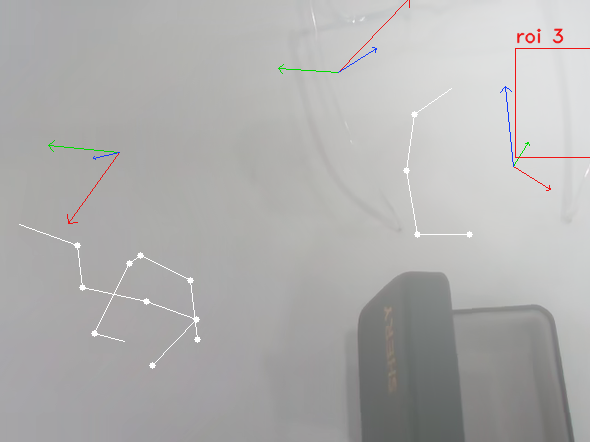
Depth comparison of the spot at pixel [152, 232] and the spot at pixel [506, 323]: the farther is the spot at pixel [152, 232].
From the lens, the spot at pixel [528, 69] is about 12.2 in away.
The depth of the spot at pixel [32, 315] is 12.8 in.
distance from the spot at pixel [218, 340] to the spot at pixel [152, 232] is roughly 3.1 in
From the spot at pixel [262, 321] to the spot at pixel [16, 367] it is 5.6 in.
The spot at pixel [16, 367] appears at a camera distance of 12.4 in.
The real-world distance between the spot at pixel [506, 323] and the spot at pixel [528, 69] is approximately 5.5 in.
